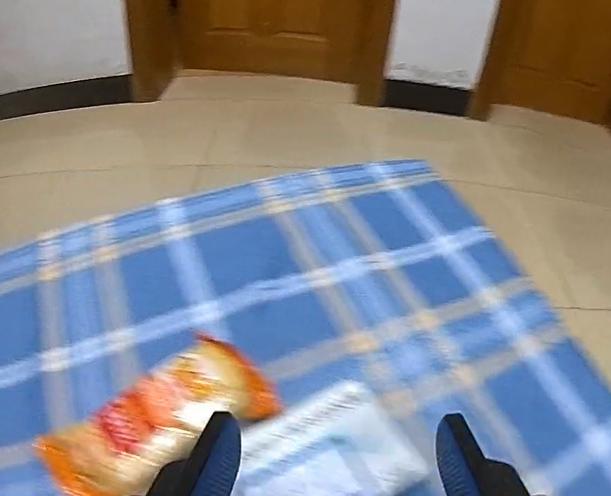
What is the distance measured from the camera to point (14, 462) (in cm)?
15.8

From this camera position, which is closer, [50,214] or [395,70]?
[50,214]

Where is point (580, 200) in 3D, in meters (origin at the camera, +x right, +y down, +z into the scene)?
(0.945, -0.194, 1.333)

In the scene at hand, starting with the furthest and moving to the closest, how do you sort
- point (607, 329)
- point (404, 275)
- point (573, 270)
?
point (573, 270) → point (607, 329) → point (404, 275)

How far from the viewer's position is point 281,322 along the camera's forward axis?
8.78 inches

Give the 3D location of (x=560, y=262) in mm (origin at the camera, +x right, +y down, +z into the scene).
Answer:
(704, 22, 1093)

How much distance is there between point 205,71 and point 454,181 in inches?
48.57

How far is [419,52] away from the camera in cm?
151.6

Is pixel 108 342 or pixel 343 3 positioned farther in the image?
pixel 343 3

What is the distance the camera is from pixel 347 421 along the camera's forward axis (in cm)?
16.4

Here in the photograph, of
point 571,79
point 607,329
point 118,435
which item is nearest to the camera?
point 118,435

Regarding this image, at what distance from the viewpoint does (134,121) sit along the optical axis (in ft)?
5.115

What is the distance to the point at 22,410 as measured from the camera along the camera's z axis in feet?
0.583

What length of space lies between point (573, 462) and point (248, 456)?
0.496 ft

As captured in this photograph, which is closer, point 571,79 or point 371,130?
point 371,130

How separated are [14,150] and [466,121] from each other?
1.797m

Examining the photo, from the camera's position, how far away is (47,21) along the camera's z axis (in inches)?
54.94

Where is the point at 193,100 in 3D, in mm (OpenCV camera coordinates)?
(-449, -593, 1672)

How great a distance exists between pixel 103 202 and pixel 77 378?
3.740 ft

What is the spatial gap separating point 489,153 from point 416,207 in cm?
135.7

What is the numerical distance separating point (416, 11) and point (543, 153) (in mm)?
731

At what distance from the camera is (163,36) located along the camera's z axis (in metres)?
1.648

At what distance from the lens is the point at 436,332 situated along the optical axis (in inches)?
8.68
